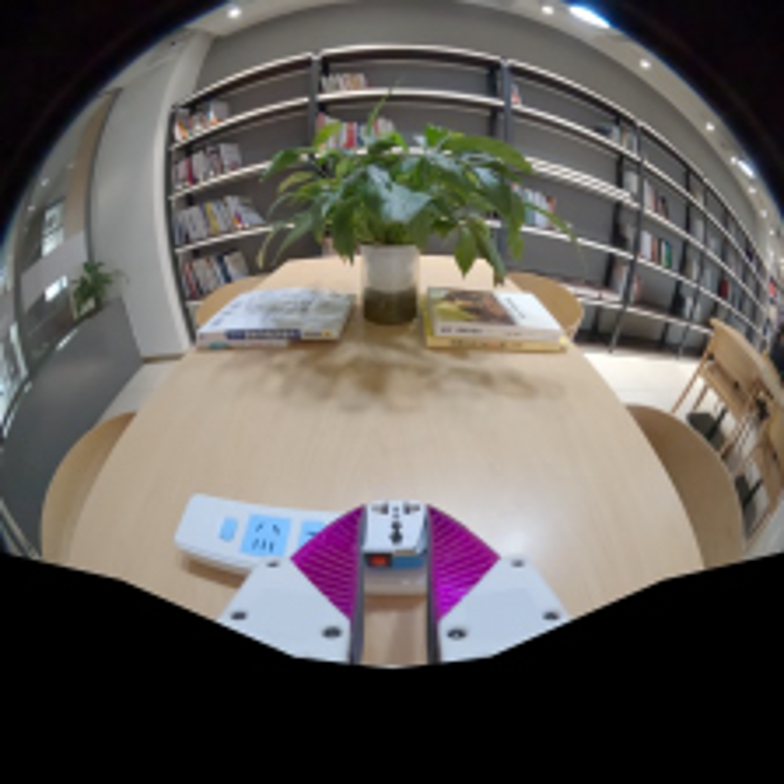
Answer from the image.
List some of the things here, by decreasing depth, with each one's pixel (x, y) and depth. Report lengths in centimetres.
1. wooden chair: [554, 299]; 80.8 cm
2. wooden chair: [218, 299]; 74.6 cm
3. book: [288, 313]; 47.1 cm
4. book: [453, 309]; 45.4 cm
5. green potted plant: [383, 201]; 27.5 cm
6. white power strip: [232, 537]; 17.5 cm

